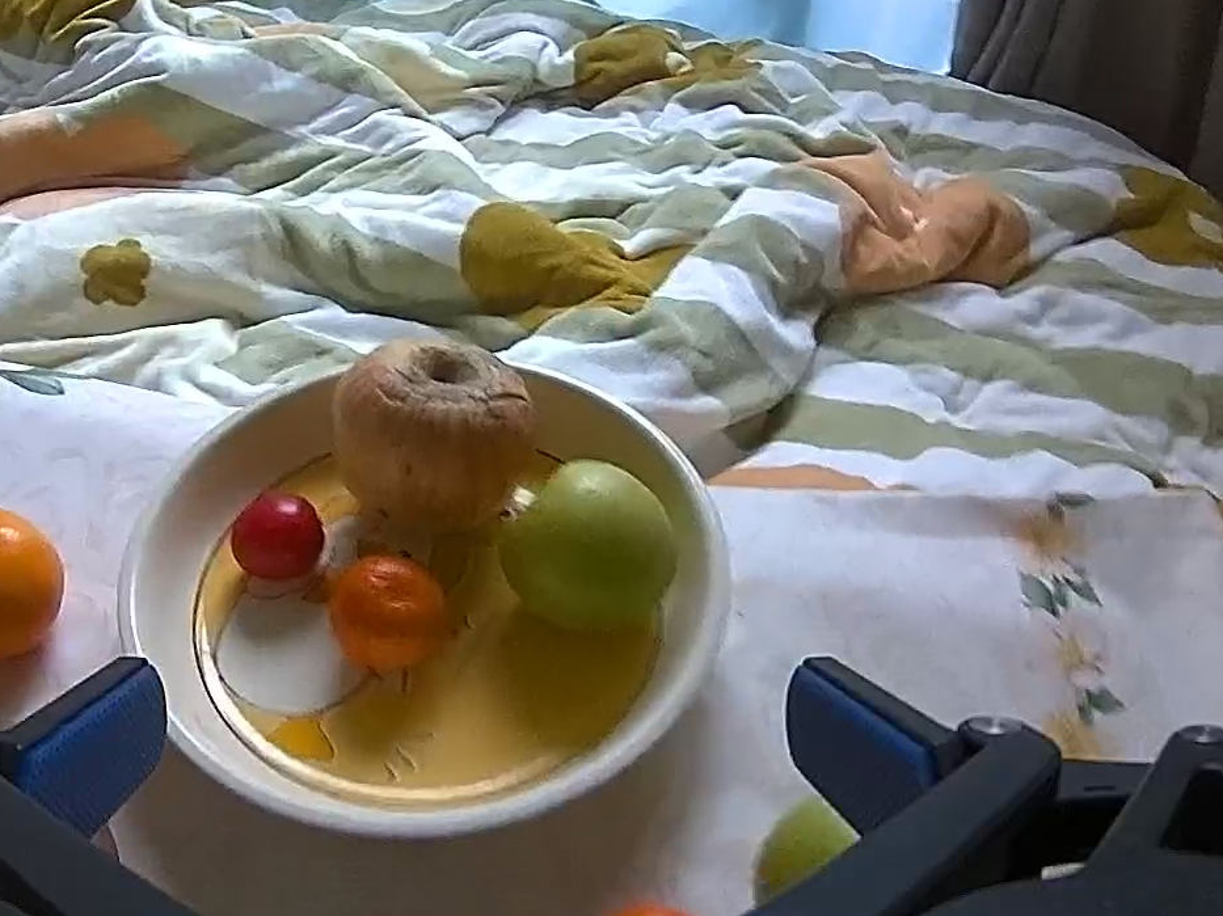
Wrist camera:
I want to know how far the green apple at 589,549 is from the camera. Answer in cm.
29.7 centimeters.
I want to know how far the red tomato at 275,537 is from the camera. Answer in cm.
32.9 centimeters.
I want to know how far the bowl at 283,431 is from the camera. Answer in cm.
37.4 centimeters.
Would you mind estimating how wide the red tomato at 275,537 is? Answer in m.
0.032 meters.
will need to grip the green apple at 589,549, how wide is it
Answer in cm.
5.1 centimeters.
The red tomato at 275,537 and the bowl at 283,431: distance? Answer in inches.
2.3 inches.
